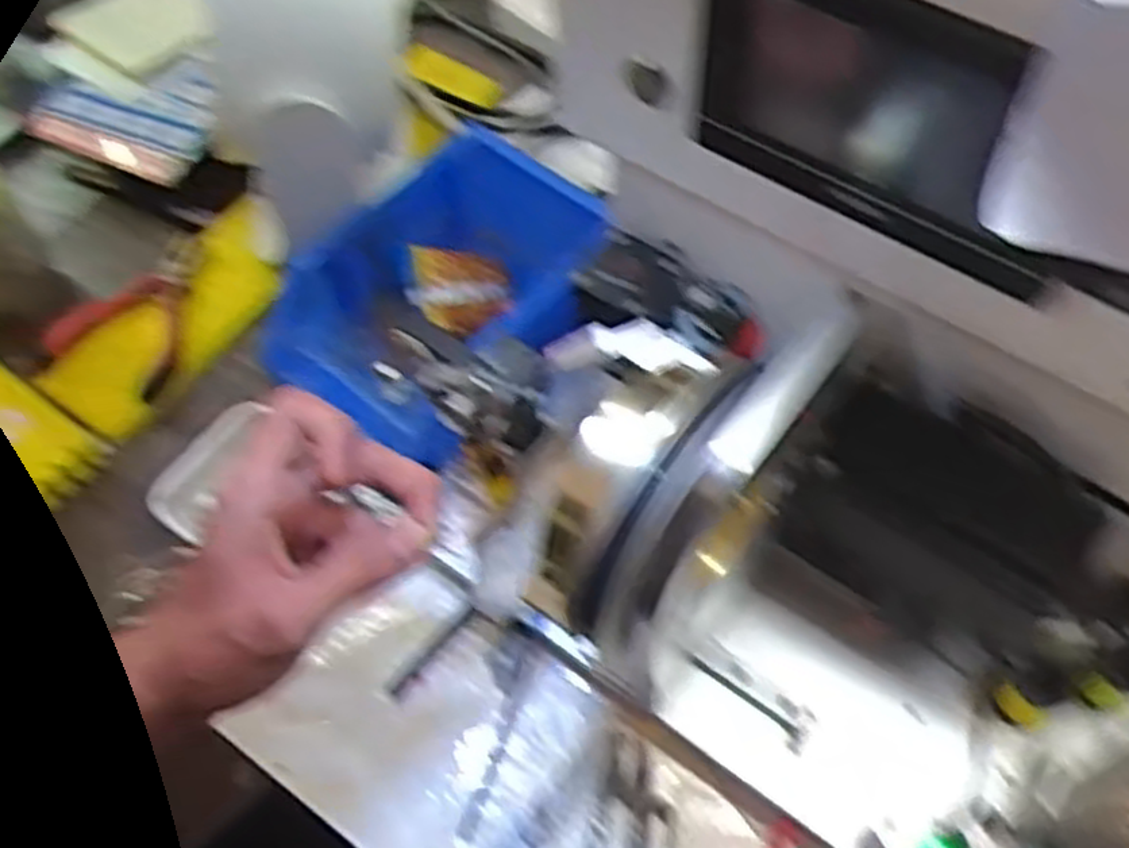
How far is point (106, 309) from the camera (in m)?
0.628
